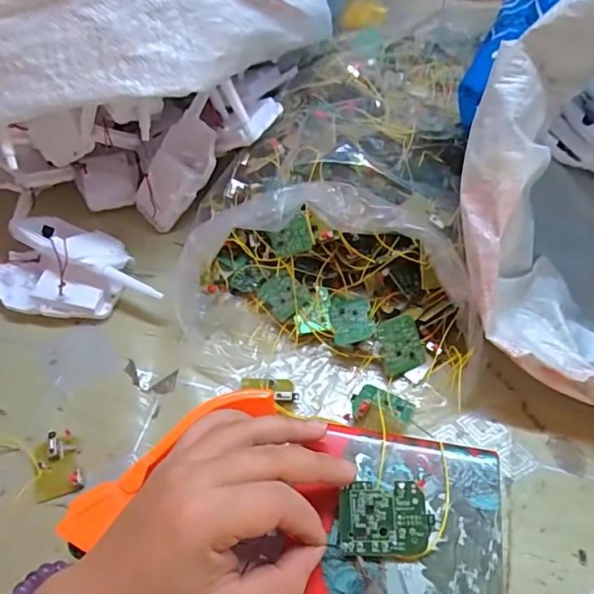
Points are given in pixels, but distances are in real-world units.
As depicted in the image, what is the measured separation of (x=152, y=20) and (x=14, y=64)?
106 millimetres

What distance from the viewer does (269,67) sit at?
478 mm

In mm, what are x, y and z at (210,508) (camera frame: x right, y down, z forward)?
(-36, 89, 205)

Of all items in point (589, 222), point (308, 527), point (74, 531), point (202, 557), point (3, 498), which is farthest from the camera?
point (589, 222)

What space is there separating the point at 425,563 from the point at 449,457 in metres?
0.054

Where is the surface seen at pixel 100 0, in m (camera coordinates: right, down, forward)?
(-0.137, -0.207, 0.340)

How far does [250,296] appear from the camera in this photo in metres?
0.431

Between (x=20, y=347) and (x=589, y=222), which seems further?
(x=589, y=222)

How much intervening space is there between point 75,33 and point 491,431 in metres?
0.417

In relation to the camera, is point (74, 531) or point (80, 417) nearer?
point (74, 531)

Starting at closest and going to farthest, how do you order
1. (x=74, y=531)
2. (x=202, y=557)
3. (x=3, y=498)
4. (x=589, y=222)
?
(x=202, y=557) → (x=74, y=531) → (x=3, y=498) → (x=589, y=222)

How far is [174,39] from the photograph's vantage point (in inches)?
13.89

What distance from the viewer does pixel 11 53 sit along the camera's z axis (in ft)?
1.151

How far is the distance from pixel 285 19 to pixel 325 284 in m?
0.220

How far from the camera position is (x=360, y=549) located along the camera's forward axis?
0.774 ft

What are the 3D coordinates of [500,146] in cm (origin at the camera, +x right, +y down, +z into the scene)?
(12.9, -9.5, 30.8)

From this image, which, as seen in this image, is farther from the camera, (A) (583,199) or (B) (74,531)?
(A) (583,199)

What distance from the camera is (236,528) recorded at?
20.5 cm

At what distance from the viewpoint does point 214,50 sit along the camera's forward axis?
365 mm

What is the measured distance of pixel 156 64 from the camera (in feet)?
1.154

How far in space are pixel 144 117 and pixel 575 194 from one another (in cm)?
41.9

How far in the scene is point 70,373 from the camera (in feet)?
1.325

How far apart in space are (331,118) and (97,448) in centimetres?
32.1
